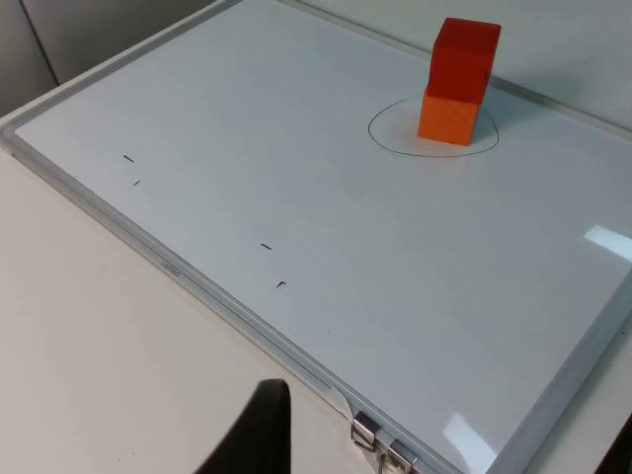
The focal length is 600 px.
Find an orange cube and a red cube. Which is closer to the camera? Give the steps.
Orange cube: pixel (446, 120), depth ≈ 56.2 cm
Red cube: pixel (464, 51), depth ≈ 50.7 cm
Comparison: 50.7 < 56.2
Closer: red cube
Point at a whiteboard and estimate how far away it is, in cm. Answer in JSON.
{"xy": [441, 283], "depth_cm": 47.5}
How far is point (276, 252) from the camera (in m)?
0.507
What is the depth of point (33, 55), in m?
0.726
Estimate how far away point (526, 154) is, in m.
0.567
